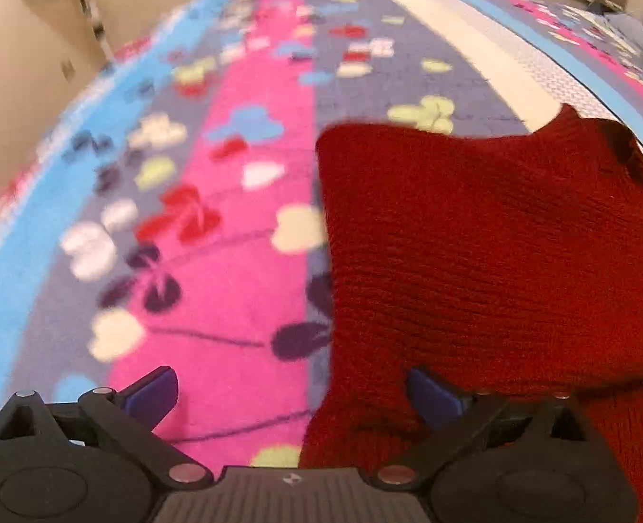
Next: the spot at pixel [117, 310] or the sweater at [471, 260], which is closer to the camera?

sweater at [471, 260]

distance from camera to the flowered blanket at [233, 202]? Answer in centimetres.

23.9

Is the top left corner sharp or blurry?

Blurry

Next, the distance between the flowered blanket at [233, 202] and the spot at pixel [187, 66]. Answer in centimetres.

33.3

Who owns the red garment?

Can't tell from the photo

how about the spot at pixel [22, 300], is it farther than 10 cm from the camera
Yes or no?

yes

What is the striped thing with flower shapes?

A blanket or bedspread

